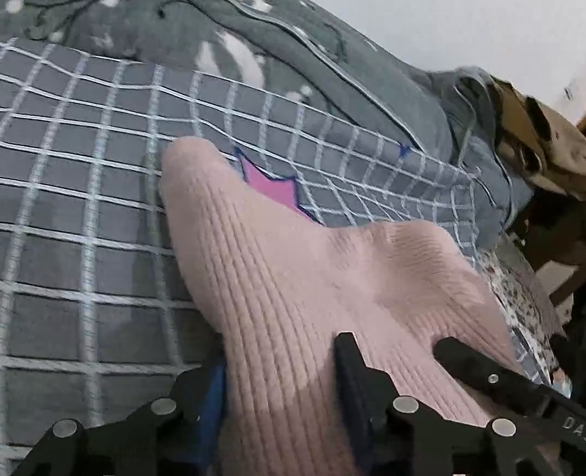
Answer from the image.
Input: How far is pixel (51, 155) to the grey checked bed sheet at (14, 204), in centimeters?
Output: approx. 5.5 centimeters
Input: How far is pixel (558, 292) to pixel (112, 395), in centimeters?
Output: approx. 94.6 centimeters
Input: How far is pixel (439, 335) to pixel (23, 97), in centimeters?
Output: approx. 35.0 centimeters
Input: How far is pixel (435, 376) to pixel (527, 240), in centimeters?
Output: approx. 89.1 centimeters
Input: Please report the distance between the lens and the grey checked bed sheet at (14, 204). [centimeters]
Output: approx. 14.3 centimeters
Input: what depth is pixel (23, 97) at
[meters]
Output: approx. 0.192 meters
